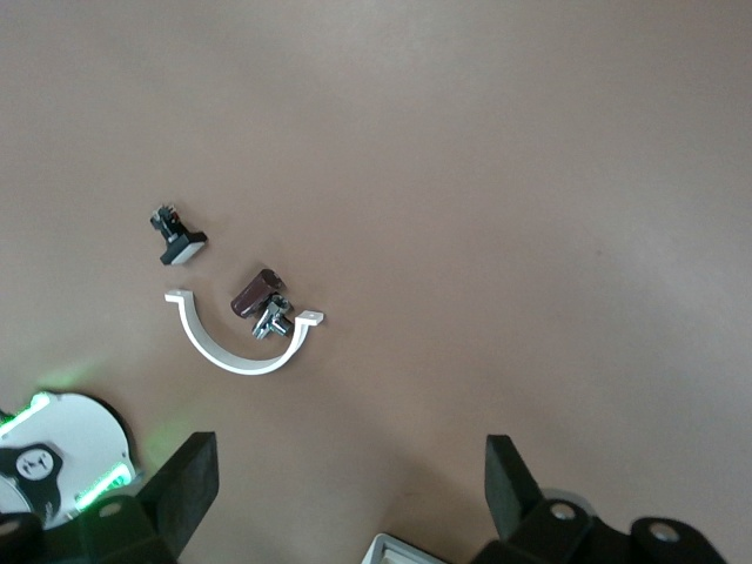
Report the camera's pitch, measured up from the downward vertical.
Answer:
22 deg
